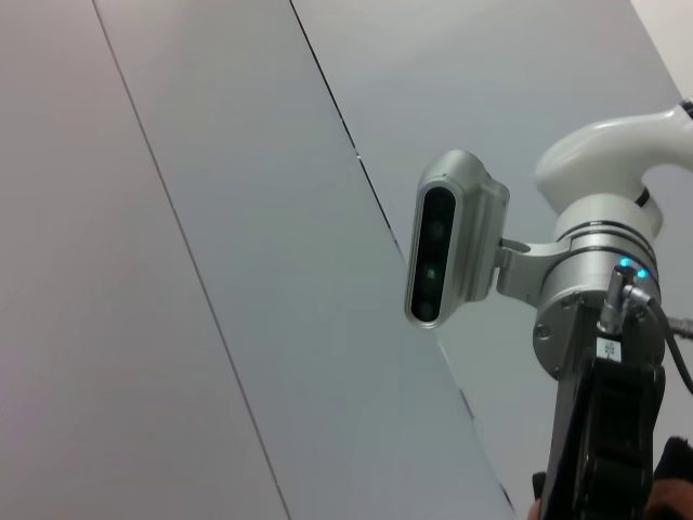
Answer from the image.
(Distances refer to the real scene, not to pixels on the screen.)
The distance separating pixel [652, 59] and pixel [112, 112] is roughly 63.5 cm.
Between pixel [476, 470] and pixel [112, 112], the more distant from the lens is pixel [476, 470].
Looking at pixel [652, 59] and pixel [393, 283], the camera sits closer to pixel [652, 59].
From the viewpoint of this photo, pixel [53, 327] is 51.0 cm away.
Pixel [283, 113] has a depth from the camera of 91.0 cm.
The camera depth at pixel [517, 117] is 89.4 cm.
A string stretched from pixel [283, 113] to pixel [517, 117] would measure 31.7 cm.
